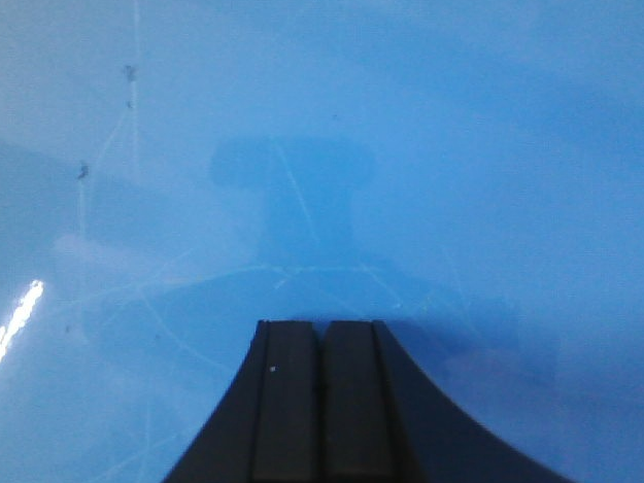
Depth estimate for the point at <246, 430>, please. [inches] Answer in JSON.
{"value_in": 3.1}
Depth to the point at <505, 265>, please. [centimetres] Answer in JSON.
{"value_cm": 12.5}
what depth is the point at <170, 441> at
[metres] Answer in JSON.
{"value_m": 0.128}
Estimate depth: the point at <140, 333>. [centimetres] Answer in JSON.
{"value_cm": 12.6}
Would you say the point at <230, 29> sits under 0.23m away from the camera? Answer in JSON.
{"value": true}
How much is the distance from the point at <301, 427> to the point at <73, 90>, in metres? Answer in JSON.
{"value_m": 0.097}
